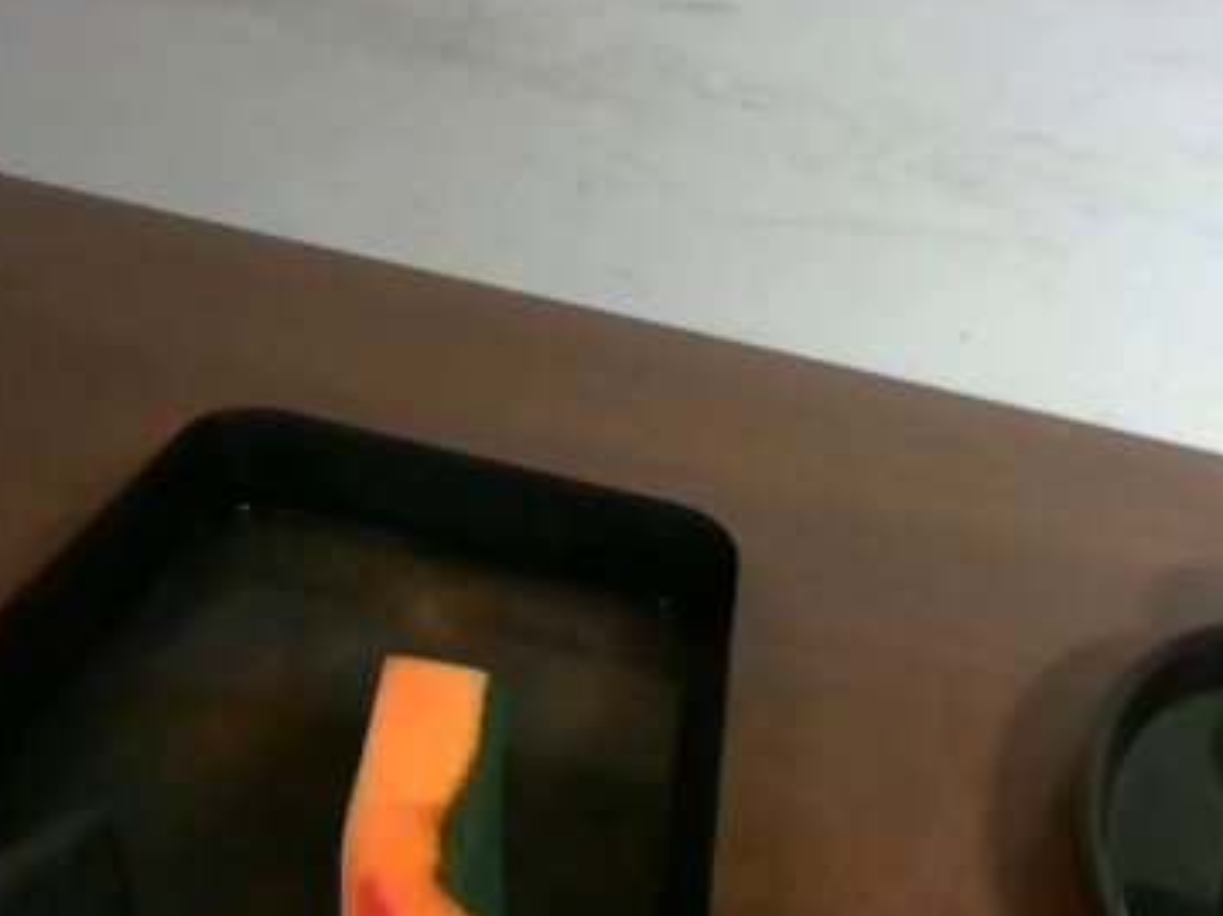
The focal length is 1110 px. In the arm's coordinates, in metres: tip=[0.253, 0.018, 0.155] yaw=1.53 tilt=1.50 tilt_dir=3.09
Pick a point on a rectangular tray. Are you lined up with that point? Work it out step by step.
Rectangular tray: pixel (312, 548)
Spot straight below the gripper: below the image
Gap right in the image ~ -0.096 m
Gap up in the image ~ 0.250 m
Image right, in the arm's axes = (cos(yaw), sin(yaw)) = (cos(1.53), sin(1.53)) = (0.041, 0.999)
Image up, in the arm's axes = (-sin(yaw), cos(yaw)) = (-0.999, 0.041)
Move = gap right * image right + gap up * image up = -0.096 * (0.041, 0.999) + 0.250 * (-0.999, 0.041) = (-0.254, -0.086) m
Goal = tip + move = (0.253, 0.018) + (-0.254, -0.086) = (-0.001, -0.068) m
Distance to move = sqrt((-0.254)**2 + (-0.086)**2) = 0.268 m
Lined up (within 0.02 m)? 0.268 >= 0.02, so no
